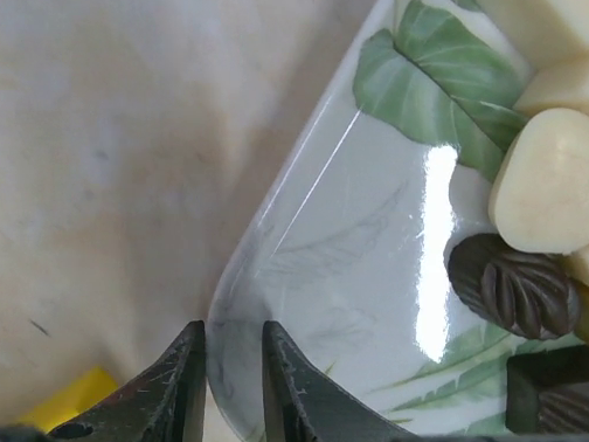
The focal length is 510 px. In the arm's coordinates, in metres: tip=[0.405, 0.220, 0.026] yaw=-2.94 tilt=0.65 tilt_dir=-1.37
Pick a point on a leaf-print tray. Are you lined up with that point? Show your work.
Leaf-print tray: pixel (378, 197)
Going straight down, the gripper lands at: (236, 327)
Offset right in the image ≈ 0.039 m
Offset up in the image ≈ 0.039 m
Image right, in the arm's axes = (cos(yaw), sin(yaw)) = (cos(-2.94), sin(-2.94)) = (-0.980, -0.200)
Image up, in the arm's axes = (-sin(yaw), cos(yaw)) = (0.200, -0.980)
Move = offset right × image right + offset up × image up = 0.039 × (-0.980, -0.200) + 0.039 × (0.200, -0.980) = (-0.030, -0.046) m
Target = tip + move = (0.405, 0.220) + (-0.030, -0.046) = (0.375, 0.174) m
Distance to move = √((-0.030)² + (-0.046)²) = 0.055 m
Lined up (within 0.02 m)? 0.055 ≥ 0.02, so no
